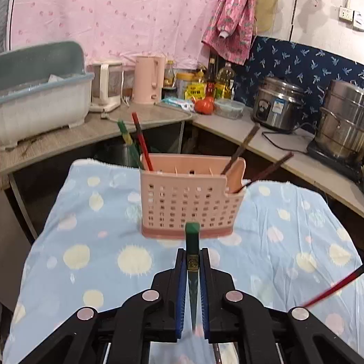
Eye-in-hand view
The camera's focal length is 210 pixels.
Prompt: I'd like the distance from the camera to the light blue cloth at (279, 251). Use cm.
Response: 38.2

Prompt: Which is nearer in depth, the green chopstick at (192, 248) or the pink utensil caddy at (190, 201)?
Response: green chopstick

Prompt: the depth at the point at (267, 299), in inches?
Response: 11.7

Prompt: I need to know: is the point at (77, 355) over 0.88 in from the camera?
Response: yes

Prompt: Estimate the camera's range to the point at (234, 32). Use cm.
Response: 106.5

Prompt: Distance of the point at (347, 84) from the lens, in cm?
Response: 57.7

